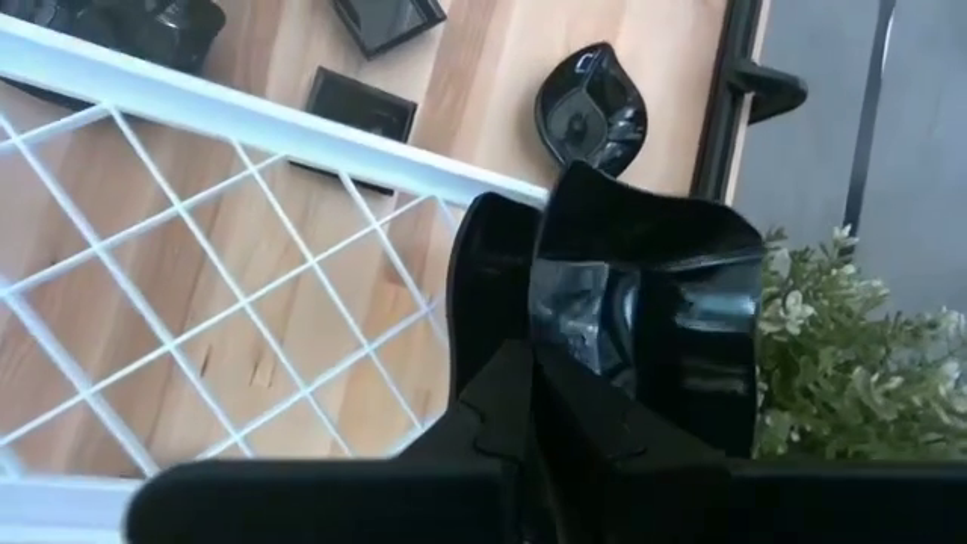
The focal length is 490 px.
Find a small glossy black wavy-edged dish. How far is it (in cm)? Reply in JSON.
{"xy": [590, 106], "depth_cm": 34.3}
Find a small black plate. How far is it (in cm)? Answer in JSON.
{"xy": [384, 23], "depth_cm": 30.7}
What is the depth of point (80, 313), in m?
0.261
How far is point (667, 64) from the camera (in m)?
0.393
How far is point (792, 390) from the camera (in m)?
0.190
